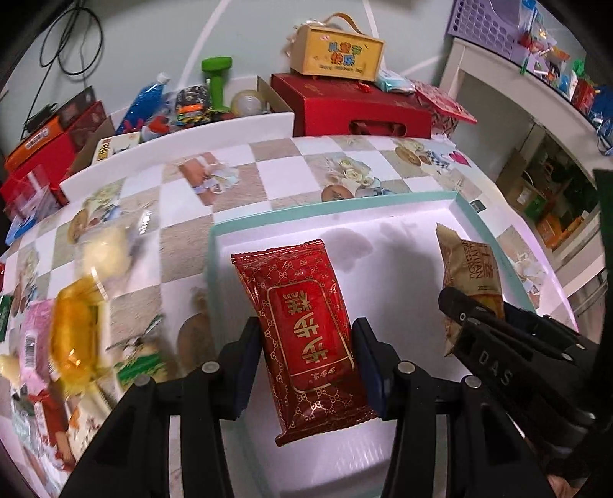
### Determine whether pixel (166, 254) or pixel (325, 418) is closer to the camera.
Pixel (325, 418).

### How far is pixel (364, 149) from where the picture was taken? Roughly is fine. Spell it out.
Thirty-one centimetres.

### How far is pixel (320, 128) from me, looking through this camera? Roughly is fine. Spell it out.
Thirty-eight centimetres.

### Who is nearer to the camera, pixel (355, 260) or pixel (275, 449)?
Pixel (275, 449).

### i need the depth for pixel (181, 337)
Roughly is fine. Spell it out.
Sixteen centimetres.

